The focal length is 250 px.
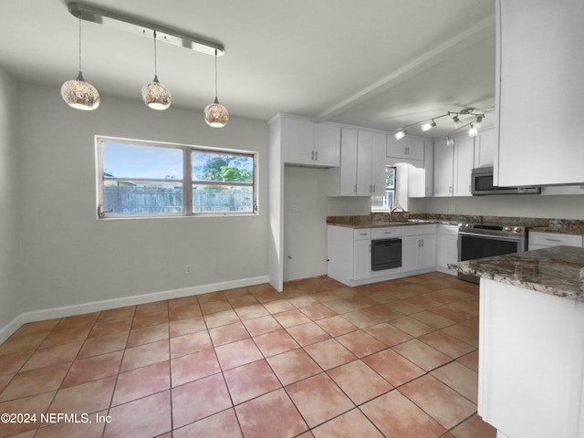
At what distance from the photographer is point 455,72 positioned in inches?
91.3

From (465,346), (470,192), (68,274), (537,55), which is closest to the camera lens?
(537,55)

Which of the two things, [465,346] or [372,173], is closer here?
[465,346]

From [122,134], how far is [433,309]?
4.20 meters

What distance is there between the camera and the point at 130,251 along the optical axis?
302cm

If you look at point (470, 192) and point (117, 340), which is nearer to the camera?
point (117, 340)

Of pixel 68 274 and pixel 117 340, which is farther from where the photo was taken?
pixel 68 274

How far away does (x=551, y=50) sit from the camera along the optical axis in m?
1.09

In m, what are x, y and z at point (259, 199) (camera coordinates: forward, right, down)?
(3.73, -0.49, -0.30)

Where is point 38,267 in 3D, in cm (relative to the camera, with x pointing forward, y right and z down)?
(262, -268, 52)

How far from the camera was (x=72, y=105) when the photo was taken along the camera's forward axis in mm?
1614

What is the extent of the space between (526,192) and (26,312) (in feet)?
20.7

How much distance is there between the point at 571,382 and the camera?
40.6 inches

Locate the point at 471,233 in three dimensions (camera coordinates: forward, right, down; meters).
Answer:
(3.84, 2.78, 0.22)

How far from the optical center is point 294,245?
3986mm

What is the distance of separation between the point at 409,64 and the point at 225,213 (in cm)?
277

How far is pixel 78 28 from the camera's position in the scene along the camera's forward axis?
69.2 inches

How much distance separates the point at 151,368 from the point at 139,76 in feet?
8.64

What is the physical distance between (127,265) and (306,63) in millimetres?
2995

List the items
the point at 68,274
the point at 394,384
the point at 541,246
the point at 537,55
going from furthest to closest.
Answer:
the point at 541,246 → the point at 68,274 → the point at 394,384 → the point at 537,55

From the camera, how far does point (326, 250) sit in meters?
4.25

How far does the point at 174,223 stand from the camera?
325 cm

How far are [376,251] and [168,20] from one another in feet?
11.5
